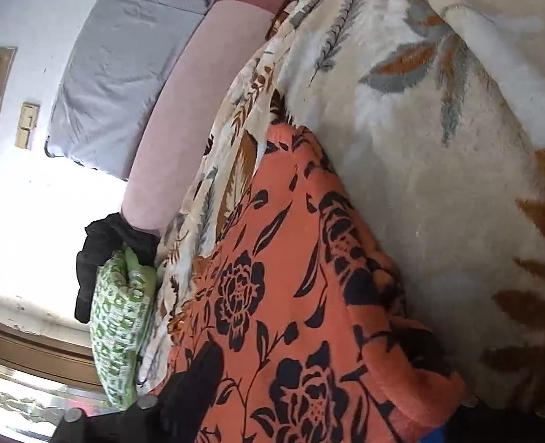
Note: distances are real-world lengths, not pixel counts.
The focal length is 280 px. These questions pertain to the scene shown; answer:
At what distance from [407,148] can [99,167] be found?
86.2 centimetres

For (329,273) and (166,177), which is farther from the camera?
(166,177)

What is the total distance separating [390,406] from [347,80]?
0.232 meters

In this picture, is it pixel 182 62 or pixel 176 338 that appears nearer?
pixel 176 338

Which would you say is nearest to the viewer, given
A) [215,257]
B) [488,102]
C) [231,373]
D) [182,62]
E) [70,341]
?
[488,102]

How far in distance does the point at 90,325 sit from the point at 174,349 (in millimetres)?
561

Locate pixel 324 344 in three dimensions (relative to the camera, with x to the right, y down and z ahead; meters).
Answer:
(0.021, 0.051, 0.108)

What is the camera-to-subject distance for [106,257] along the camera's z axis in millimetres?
768

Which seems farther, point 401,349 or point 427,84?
point 427,84

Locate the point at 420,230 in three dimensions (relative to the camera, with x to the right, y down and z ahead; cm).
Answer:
(6.4, 0.2, 11.0)

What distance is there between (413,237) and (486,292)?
42 millimetres

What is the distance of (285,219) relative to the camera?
183 millimetres

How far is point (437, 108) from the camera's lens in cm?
12.1

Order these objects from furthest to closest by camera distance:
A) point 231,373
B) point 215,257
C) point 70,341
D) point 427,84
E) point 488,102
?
point 70,341 → point 215,257 → point 231,373 → point 427,84 → point 488,102

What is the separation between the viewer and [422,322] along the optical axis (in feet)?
0.310

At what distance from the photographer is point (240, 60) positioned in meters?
0.541

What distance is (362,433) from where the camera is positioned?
7.0cm

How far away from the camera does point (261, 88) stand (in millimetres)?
463

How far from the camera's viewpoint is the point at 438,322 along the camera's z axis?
0.089 meters

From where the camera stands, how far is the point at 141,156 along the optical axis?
68.0cm

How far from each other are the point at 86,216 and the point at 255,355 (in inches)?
40.20

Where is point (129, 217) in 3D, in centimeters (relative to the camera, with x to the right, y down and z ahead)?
(-40.3, -2.4, 72.6)

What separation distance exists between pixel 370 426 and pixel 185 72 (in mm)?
710
